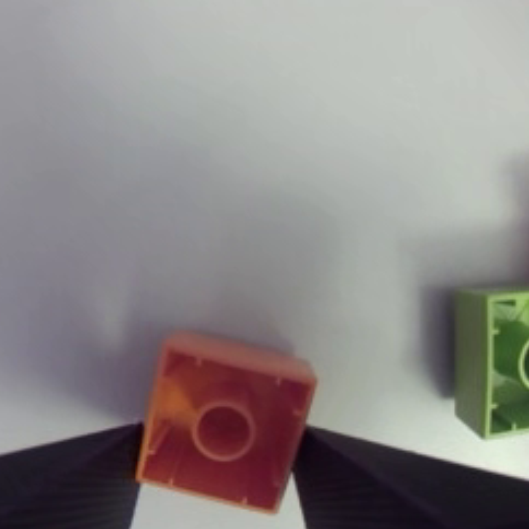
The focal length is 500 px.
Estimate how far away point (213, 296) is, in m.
0.12
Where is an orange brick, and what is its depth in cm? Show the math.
Location: (232, 388)
Opposite edges: (151, 402), (299, 439)
Apparent size = sqrt((299 - 151)^2 + (439 - 402)^2) = 153 px
Real size ≈ 3.2 cm
Distance = focal length * real size / apparent size = 500 * 3.2 / 153 = 10.5 cm
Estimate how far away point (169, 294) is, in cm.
12.0
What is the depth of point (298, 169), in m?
0.12
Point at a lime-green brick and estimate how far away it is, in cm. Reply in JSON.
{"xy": [523, 328], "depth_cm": 9.6}
